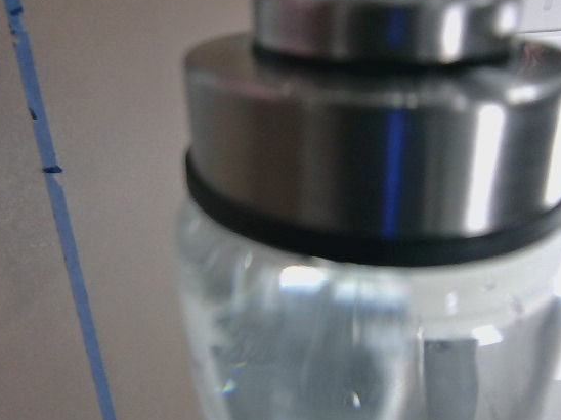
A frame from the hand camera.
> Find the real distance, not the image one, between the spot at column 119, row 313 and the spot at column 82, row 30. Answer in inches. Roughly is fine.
7 inches
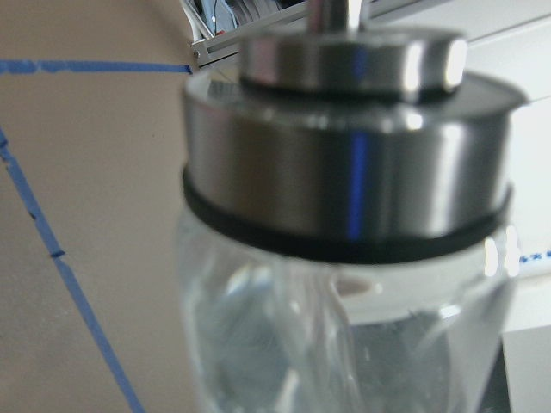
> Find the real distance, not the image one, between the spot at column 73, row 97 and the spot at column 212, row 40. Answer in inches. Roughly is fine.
12 inches
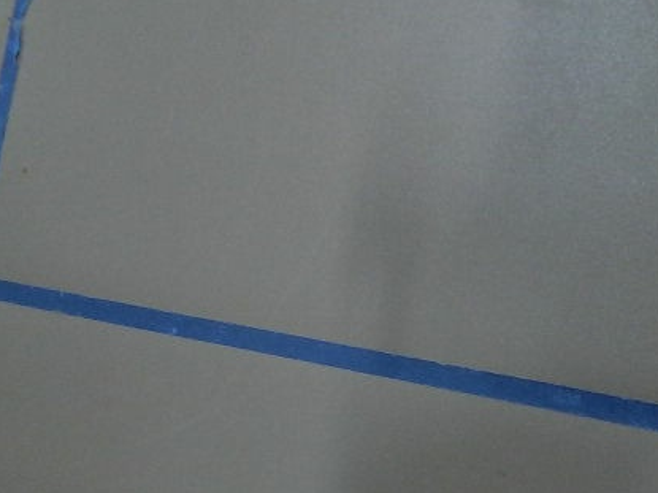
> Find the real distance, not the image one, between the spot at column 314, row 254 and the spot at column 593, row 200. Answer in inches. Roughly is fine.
5 inches
